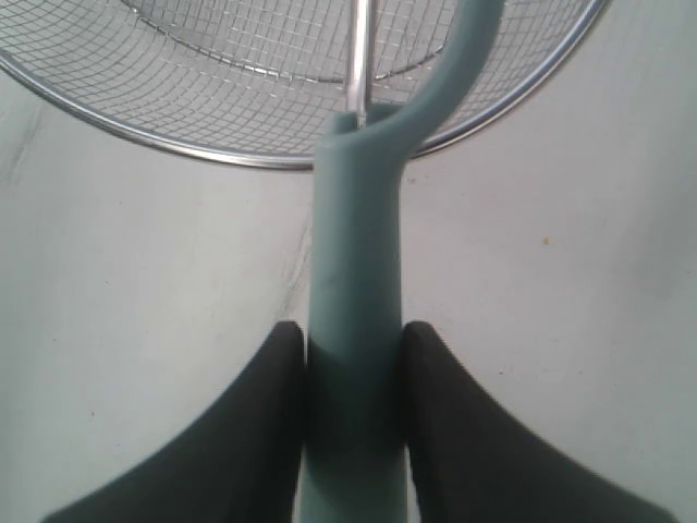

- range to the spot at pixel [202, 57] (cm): 28.0
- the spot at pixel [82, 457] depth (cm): 30.9
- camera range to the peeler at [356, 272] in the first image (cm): 10.4
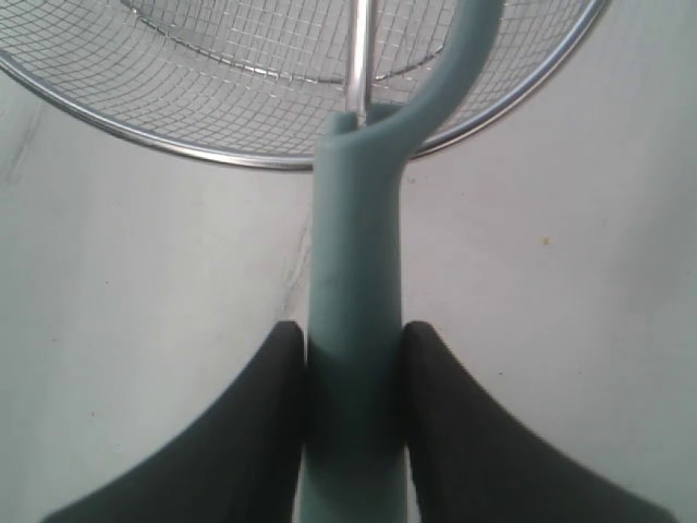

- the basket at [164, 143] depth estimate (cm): 22.4
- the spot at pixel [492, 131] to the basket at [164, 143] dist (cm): 14.2
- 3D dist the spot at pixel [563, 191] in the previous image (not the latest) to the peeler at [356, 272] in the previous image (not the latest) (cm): 16.2
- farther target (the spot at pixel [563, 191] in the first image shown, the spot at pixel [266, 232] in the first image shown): spot at pixel [266, 232] in the first image shown
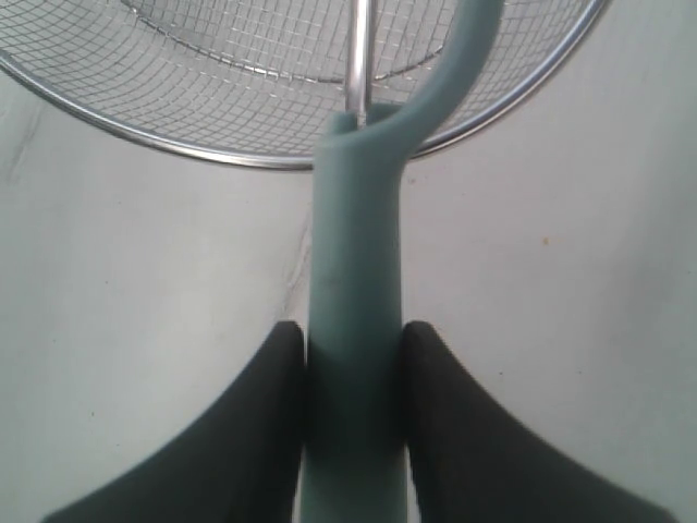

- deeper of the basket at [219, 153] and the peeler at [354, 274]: basket
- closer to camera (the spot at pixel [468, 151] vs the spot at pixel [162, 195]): spot at pixel [468, 151]
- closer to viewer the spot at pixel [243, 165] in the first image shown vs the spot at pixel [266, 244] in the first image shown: spot at pixel [243, 165] in the first image shown
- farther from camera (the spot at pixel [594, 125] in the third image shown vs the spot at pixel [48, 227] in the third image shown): spot at pixel [48, 227] in the third image shown
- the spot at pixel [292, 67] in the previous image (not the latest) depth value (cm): 26.6
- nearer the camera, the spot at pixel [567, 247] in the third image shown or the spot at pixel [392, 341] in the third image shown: spot at pixel [392, 341] in the third image shown
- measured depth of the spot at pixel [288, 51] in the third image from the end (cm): 26.6
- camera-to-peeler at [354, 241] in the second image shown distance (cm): 10.5
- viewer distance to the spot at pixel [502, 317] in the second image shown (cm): 24.4
